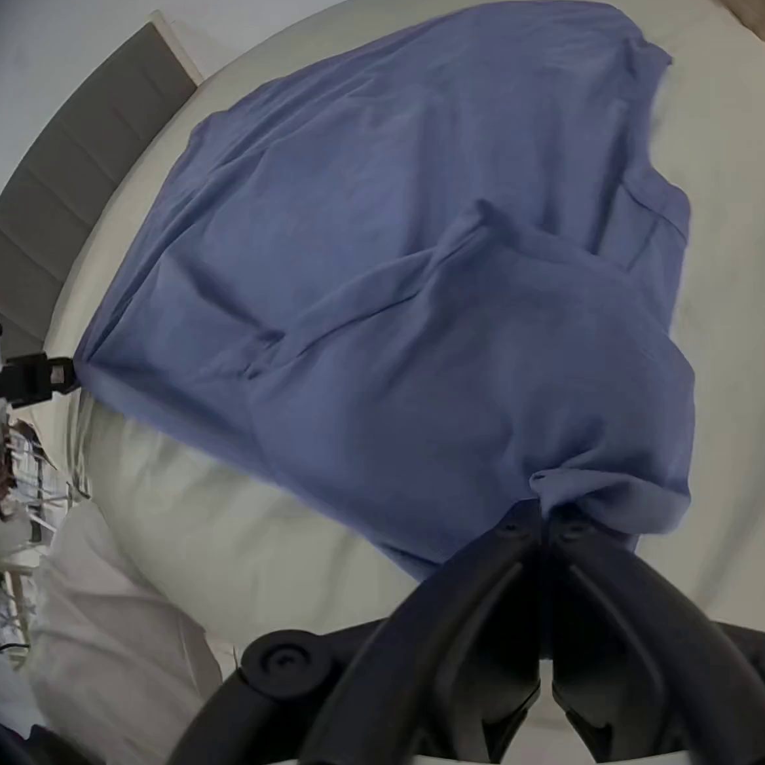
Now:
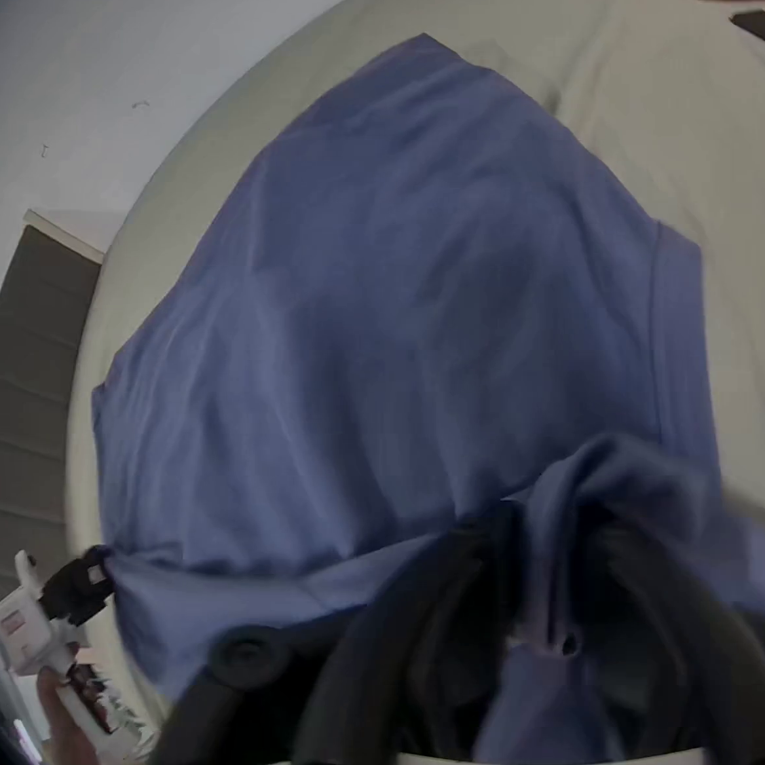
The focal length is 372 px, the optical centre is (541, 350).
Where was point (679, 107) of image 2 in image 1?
[710, 66]
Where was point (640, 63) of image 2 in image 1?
[699, 46]
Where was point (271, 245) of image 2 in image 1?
[443, 56]
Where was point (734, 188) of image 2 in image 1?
[723, 97]
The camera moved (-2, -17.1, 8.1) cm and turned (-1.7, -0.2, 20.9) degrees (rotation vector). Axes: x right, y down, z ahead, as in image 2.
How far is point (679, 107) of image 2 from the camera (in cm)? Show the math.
Same point in image 1: (710, 66)
Lens distortion: too large to triangulate
Estimated depth ≈ 15.4 cm
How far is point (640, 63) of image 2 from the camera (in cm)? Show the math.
Same point in image 1: (699, 46)
Lens distortion: too large to triangulate
Estimated depth ≈ 16.9 cm
